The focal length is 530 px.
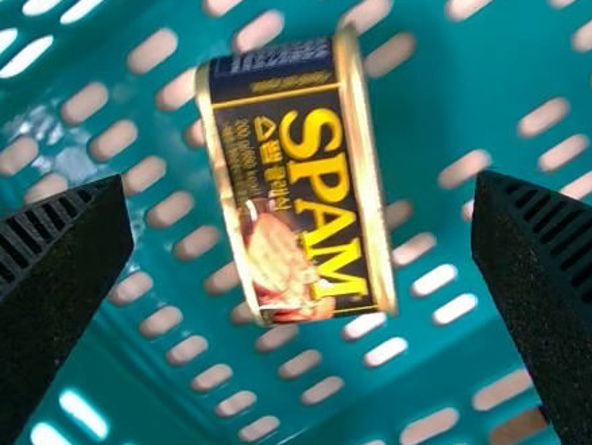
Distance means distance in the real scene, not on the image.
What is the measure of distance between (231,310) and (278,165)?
101 millimetres

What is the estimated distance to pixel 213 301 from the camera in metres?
0.240

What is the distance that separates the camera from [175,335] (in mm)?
247

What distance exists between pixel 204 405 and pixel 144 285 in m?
0.067

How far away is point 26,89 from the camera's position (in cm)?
20.3

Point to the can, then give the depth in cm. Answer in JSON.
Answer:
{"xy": [296, 182], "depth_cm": 16.2}

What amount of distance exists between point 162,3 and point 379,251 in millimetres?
124

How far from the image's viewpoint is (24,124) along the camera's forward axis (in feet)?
0.712

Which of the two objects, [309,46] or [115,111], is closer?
[309,46]

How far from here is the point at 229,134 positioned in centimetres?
16.0

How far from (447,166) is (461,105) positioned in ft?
0.084

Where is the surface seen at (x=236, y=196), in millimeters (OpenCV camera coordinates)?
(-18, -8, 166)

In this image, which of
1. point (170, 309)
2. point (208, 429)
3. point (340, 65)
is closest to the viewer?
point (340, 65)

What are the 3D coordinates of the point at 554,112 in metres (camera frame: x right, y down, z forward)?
(0.105, -0.044, 0.203)

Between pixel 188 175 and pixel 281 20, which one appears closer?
pixel 281 20

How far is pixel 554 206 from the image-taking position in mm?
105

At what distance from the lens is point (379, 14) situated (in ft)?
0.637

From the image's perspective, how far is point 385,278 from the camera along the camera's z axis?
0.558ft
